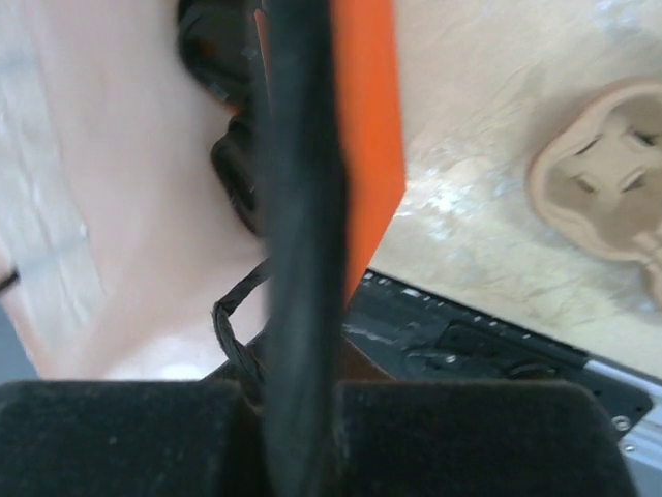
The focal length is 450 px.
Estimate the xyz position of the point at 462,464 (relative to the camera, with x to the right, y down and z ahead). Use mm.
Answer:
(9, 15, 31)

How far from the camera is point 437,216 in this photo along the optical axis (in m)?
0.396

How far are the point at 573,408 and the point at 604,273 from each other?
1.363 ft

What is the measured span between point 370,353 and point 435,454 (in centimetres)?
45.0

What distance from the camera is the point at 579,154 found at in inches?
13.11

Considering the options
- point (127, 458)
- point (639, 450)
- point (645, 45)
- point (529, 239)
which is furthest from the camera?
point (639, 450)

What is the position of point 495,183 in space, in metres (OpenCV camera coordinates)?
(0.134, -0.053, 0.374)

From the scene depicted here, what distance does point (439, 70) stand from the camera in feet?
1.126

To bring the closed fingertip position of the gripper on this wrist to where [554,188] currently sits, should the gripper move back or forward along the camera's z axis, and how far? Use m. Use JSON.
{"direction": "forward", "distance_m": 0.171}

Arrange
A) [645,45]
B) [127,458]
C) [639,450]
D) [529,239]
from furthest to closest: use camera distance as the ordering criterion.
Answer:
[639,450], [529,239], [645,45], [127,458]

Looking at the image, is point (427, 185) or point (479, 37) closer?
point (479, 37)

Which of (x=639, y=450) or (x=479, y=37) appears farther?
(x=639, y=450)

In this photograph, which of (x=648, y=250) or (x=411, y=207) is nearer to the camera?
(x=648, y=250)

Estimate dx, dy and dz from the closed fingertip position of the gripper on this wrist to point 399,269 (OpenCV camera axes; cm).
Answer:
(7.4, 0.2, 27.8)

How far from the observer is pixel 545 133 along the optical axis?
34.9 cm

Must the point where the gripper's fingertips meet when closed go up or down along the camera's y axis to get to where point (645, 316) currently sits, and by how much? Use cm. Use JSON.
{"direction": "down", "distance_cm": 4.1}

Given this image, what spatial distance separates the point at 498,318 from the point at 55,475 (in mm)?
441

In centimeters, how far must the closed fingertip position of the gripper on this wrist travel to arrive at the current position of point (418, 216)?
26.9

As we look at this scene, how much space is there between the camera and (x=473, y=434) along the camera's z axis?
3.2cm

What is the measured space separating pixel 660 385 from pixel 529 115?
28.7 centimetres

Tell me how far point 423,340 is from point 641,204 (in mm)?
216

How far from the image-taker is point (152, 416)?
31 mm

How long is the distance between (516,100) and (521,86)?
1.0 centimetres

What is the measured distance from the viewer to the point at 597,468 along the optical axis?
31mm

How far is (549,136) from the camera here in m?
0.350

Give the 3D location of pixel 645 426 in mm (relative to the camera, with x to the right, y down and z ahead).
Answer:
(304, 171, 444)

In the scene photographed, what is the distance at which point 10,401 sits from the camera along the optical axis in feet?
0.105
